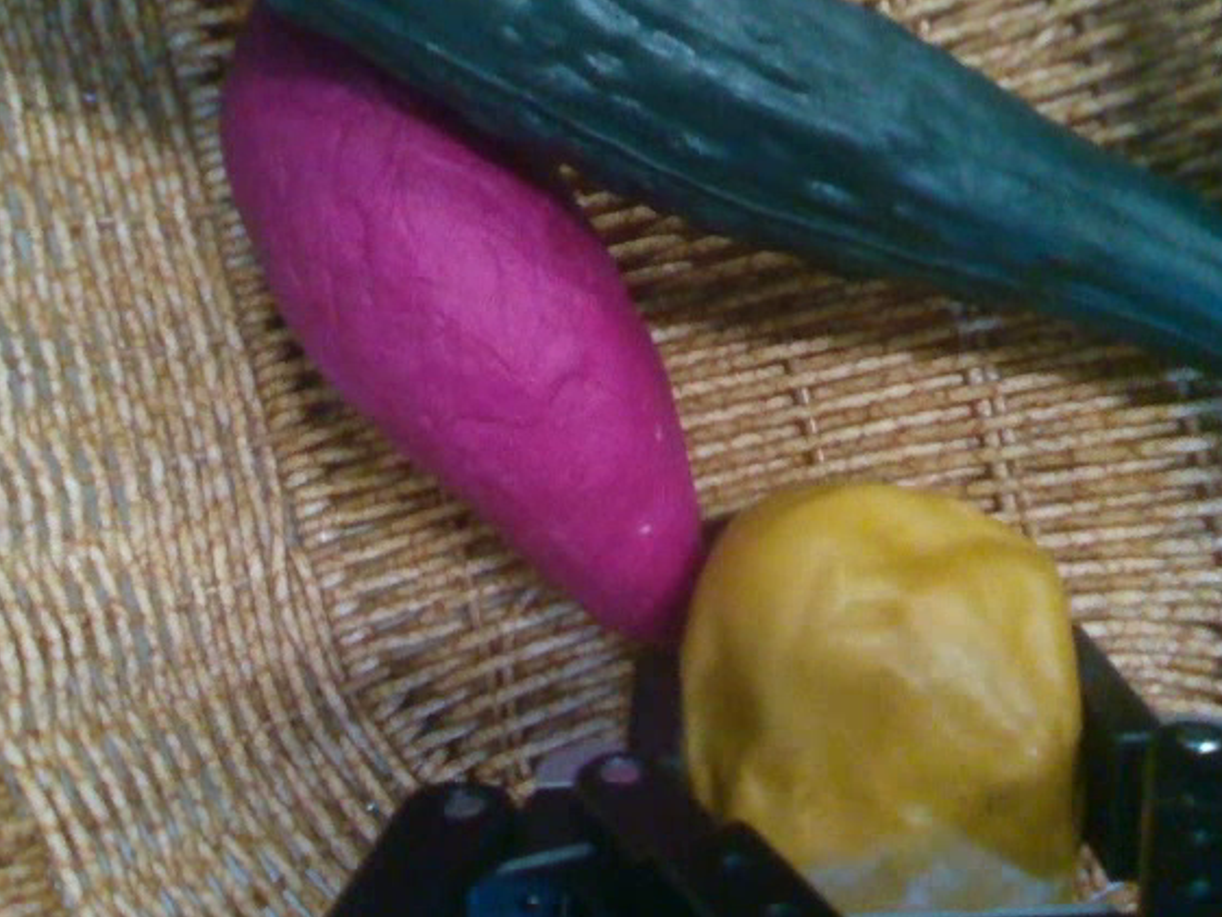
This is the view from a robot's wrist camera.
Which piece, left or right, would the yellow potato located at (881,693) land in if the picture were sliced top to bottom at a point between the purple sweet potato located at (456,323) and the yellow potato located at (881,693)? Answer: right
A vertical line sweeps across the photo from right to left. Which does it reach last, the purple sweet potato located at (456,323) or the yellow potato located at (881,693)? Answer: the purple sweet potato
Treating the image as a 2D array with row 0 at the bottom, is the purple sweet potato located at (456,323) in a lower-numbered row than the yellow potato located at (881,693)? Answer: no
